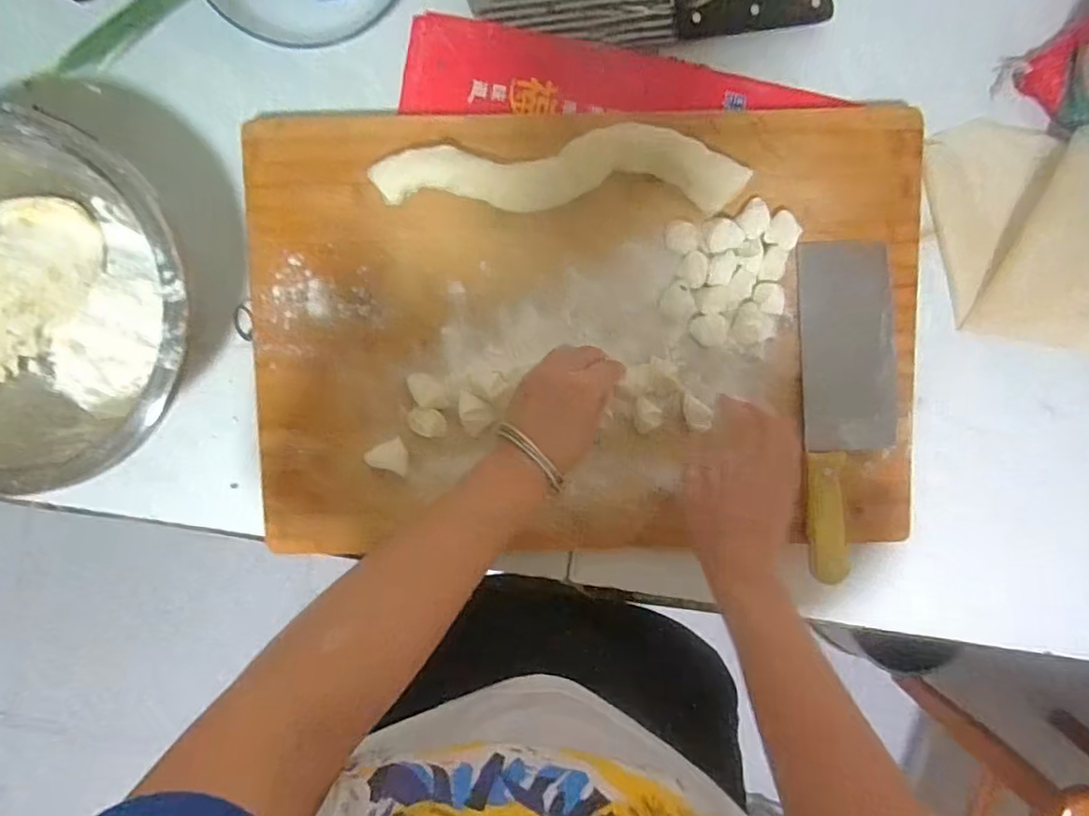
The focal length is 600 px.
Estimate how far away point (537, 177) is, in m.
0.47
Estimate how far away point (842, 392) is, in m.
0.50
